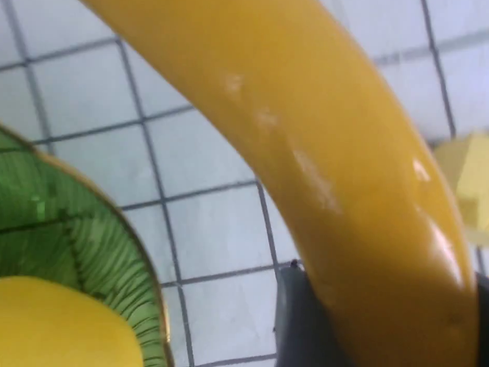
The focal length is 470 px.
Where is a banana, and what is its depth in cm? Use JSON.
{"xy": [329, 169], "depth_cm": 7.4}
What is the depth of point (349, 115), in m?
0.073
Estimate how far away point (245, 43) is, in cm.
7.3
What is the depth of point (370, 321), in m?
0.080
